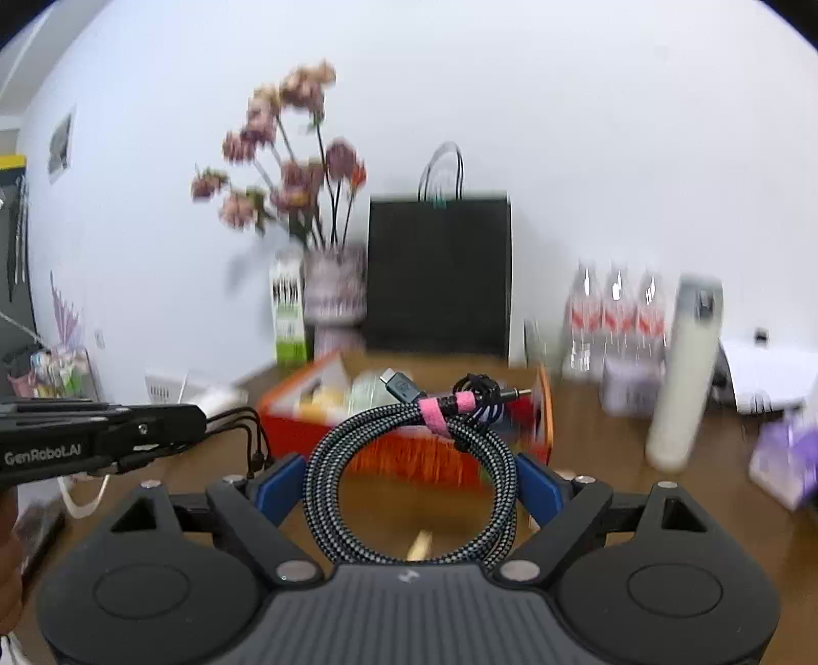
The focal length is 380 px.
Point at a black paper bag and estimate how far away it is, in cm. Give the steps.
Pixel: (438, 271)
Endpoints: (366, 272), (511, 278)
Size in pixels = √((511 − 366)² + (278 − 272)²) = 145 px
Real size ≈ 26.0 cm
Distance from the camera = focal length × real size ÷ size in pixels = 380 × 26.0 ÷ 145 = 68.1 cm
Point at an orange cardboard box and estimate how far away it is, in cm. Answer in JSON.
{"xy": [409, 456], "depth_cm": 38.7}
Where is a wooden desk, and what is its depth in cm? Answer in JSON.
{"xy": [614, 425], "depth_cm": 51.7}
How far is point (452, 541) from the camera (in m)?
0.318
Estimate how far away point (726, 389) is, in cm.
58.0
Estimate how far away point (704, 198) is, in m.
0.543
